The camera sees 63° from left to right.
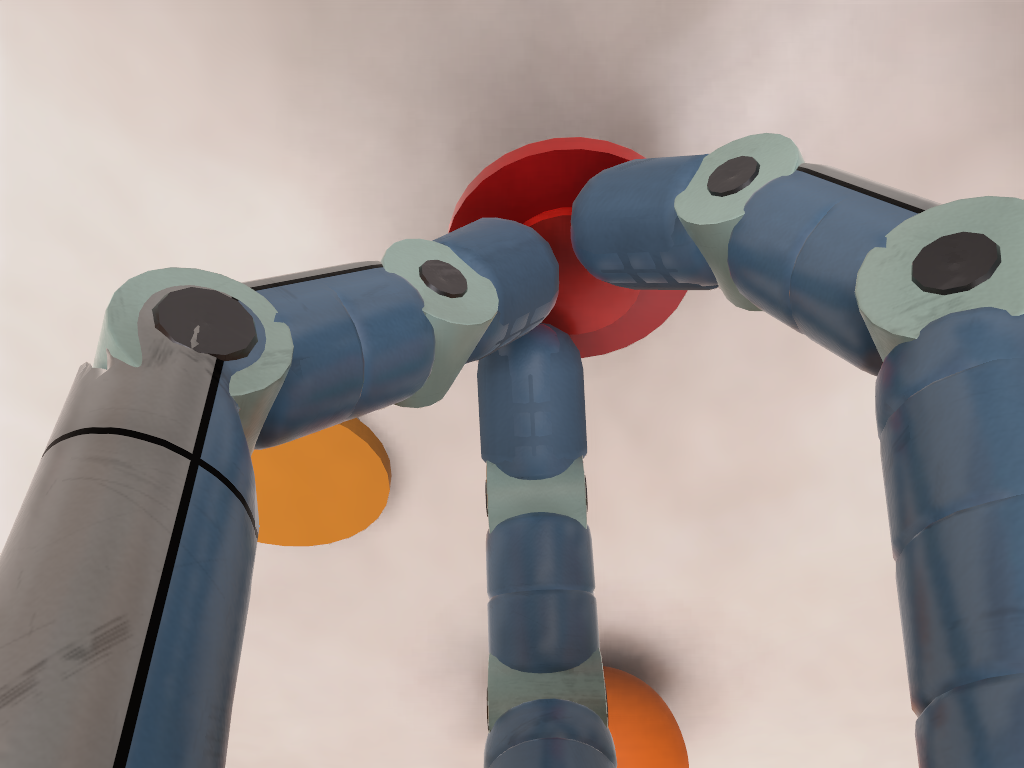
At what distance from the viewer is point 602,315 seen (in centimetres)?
14.3

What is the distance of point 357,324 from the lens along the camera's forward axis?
0.307 feet

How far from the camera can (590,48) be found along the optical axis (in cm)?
14.3

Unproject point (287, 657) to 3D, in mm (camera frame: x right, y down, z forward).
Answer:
(-76, 93, 285)

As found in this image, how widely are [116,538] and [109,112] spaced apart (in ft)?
0.38

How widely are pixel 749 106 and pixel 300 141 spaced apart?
0.270 ft

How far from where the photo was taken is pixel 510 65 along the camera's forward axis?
0.14m

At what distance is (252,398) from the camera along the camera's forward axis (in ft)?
0.26

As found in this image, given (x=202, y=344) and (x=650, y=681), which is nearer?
(x=202, y=344)

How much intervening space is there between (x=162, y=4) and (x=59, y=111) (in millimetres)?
30

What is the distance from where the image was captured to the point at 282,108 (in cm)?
15.0

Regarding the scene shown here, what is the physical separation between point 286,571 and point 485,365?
0.464 ft

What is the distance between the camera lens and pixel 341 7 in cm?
13.9

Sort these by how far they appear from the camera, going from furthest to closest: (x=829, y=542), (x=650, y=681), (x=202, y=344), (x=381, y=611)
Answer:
(x=650, y=681) → (x=381, y=611) → (x=829, y=542) → (x=202, y=344)

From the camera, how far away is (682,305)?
0.18 metres

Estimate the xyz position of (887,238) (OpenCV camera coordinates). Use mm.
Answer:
(37, -14, 81)

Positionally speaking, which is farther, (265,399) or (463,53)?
(463,53)

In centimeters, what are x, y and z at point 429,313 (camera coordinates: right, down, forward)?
(-1.0, -0.8, 10.1)

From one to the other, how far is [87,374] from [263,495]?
5.79 inches

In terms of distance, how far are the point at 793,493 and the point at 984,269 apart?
0.16 m

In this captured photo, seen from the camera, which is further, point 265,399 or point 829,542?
point 829,542

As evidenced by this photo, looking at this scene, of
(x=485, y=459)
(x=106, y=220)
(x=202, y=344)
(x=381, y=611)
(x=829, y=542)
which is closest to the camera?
(x=202, y=344)

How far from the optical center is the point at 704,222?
0.330ft
